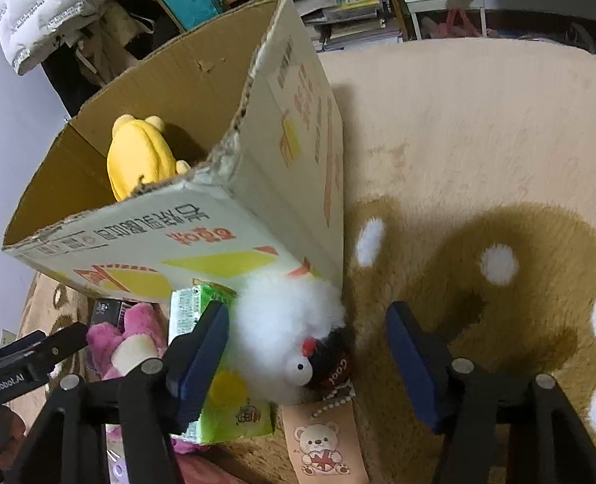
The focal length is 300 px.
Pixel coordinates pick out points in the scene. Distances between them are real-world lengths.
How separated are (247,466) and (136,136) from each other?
0.23 meters

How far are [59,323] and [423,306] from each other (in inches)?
14.60

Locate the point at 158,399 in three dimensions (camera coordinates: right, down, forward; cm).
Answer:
(-3.6, 4.1, 6.5)

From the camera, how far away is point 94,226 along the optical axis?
0.308 ft

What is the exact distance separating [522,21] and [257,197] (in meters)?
1.27

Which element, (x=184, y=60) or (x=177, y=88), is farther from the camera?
(x=177, y=88)

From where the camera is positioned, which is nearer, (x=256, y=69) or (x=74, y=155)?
(x=256, y=69)

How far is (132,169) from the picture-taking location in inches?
7.74

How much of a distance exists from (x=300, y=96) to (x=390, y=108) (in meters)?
0.11

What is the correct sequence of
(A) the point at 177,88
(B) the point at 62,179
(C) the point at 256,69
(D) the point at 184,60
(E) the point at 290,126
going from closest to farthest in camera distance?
(C) the point at 256,69
(E) the point at 290,126
(D) the point at 184,60
(A) the point at 177,88
(B) the point at 62,179

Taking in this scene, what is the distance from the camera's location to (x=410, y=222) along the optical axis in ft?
0.52

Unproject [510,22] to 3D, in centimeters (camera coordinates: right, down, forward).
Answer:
(77.4, -79.3, 66.9)

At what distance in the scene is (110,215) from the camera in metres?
0.09

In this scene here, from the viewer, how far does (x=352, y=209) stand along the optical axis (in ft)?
0.58

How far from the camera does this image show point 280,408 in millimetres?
144

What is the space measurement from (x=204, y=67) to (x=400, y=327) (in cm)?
19.9

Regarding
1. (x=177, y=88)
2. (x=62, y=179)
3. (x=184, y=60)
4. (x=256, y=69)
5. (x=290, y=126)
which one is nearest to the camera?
(x=256, y=69)

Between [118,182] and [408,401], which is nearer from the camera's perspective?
[408,401]

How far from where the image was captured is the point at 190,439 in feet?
0.33

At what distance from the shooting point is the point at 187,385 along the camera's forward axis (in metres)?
0.07

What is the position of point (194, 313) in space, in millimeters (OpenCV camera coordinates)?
(-47, 32, 129)

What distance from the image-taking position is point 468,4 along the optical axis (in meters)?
0.44

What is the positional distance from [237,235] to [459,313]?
0.11 m
